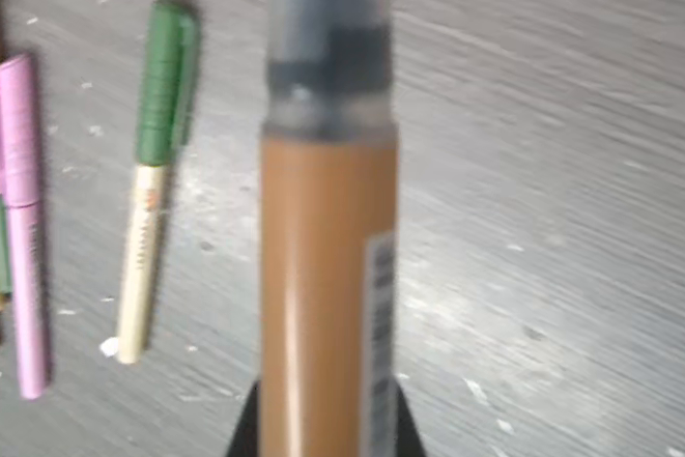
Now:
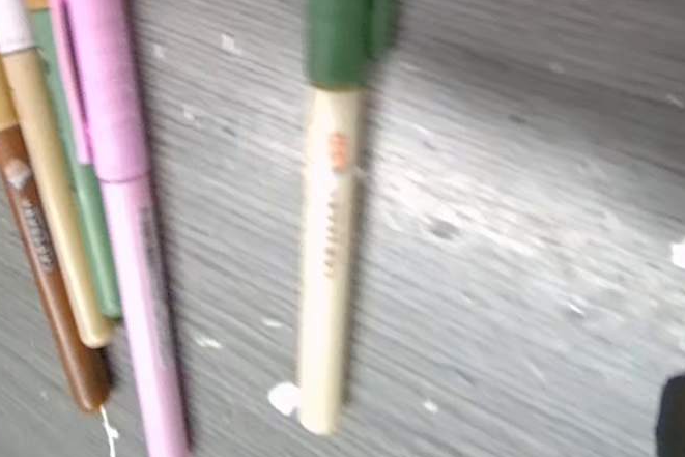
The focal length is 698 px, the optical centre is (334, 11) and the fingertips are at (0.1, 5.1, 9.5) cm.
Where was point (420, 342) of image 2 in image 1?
[190, 310]
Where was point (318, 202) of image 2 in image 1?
[136, 226]
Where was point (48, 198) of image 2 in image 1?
out of view
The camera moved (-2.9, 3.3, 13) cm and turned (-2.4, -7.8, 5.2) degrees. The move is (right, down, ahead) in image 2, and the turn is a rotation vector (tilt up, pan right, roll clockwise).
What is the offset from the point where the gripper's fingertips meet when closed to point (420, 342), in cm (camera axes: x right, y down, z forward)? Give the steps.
Match in image 1: (190, 310)
Lens distortion: small
With the camera's turn undone = (190, 310) rotated by (2.4, 7.8, -5.2) degrees = (314, 279)
Shift in x = 314 - 420 = -106 px
Pixels from centre = 314 - 334 = -20 px
Depth = (focal length * move right - pixels from centre * move ahead) / shift = (698 * (-2.9) - (-20) * 13) / (-106) = (-2024.2 - (-260)) / (-106) = -1764.2 / (-106) = 16.6 cm
Right of the camera ≈ 2.1 cm
Down from the camera ≈ 7.4 cm
Offset = (right, down, depth) - fingertips = (2.1, 7.4, 16.6) - (0.1, 5.1, 9.5) = (2.0, 2.3, 7.1) cm
Between the fingers? no
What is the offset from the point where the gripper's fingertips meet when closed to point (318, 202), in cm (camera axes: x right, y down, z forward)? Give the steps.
Match in image 1: (136, 226)
Lens distortion: small
With the camera's turn undone = (136, 226) rotated by (2.4, 7.8, -5.2) degrees = (255, 201)
Shift in x = 255 - 318 = -63 px
Pixels from centre = 255 - 334 = -79 px
Depth = (focal length * move right - pixels from centre * move ahead) / shift = (698 * (-2.9) - (-79) * 13) / (-63) = (-2024.2 - (-1027)) / (-63) = -997.2 / (-63) = 15.8 cm
Right of the camera ≈ -0.3 cm
Down from the camera ≈ 4.0 cm
Offset = (right, down, depth) - fingertips = (-0.3, 4.0, 15.8) - (0.1, 5.1, 9.5) = (-0.4, -1.1, 6.3) cm
Between the fingers? no
